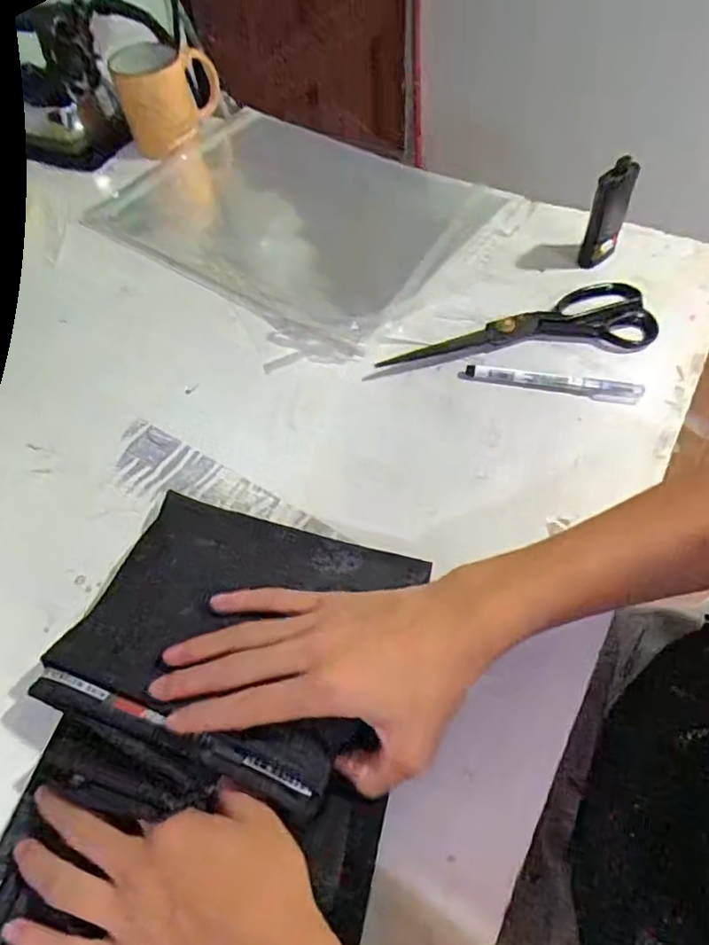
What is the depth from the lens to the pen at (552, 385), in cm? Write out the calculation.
Edges: (460, 373), (643, 394)
True size across the line of sight ≈ 15.1 cm
Apparent size = √((643 − 460)² + (394 − 373)²) = 184 px
Focal length ≈ 620 px
Distance = focal length × true size ÷ apparent size = 620 × 15.1 ÷ 184 = 50.9 cm
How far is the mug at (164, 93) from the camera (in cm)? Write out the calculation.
Edges: (158, 43), (158, 160)
True size across the line of sight ≈ 13.9 cm
Apparent size = 160 − 43 = 117 px
Distance = focal length × true size ÷ apparent size = 620 × 13.9 ÷ 117 = 73.7 cm
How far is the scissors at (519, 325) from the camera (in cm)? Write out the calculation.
Edges: (384, 360), (654, 341)
True size across the line of sight ≈ 23.6 cm
Apparent size = √((654 − 384)² + (360 − 341)²) = 271 px
Distance = focal length × true size ÷ apparent size = 620 × 23.6 ÷ 271 = 54.0 cm
